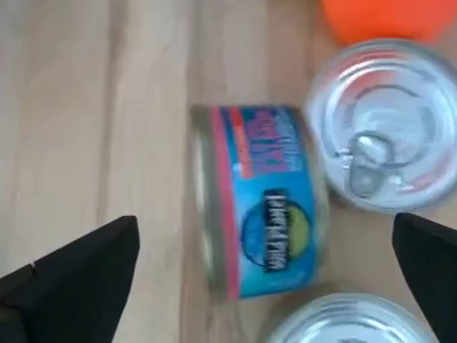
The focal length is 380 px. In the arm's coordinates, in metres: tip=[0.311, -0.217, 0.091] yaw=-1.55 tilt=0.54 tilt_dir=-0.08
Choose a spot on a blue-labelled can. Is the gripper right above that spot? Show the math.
Blue-labelled can: at (262, 216)
Going straight down, the gripper lands at: (252, 229)
Gap right in the picture ≈ 0.004 m
Gap up in the picture ≈ 0.005 m
Picture right, in the arm's axes = (cos(yaw), sin(yaw)) = (cos(-1.55), sin(-1.55)) = (0.021, -1.000)
Picture up, in the arm's axes = (-sin(yaw), cos(yaw)) = (1.000, 0.021)
Move = gap right * picture right + gap up * picture up = 0.004 * (0.021, -1.000) + 0.005 * (1.000, 0.021) = (0.005, -0.004) m
Goal = tip + move = (0.311, -0.217) + (0.005, -0.004) = (0.316, -0.221) m
Distance to move = sqrt(0.005^2 + (-0.004)^2) = 0.006 m
Lined up (within 0.02 m)? 0.006 < 0.02, so yes
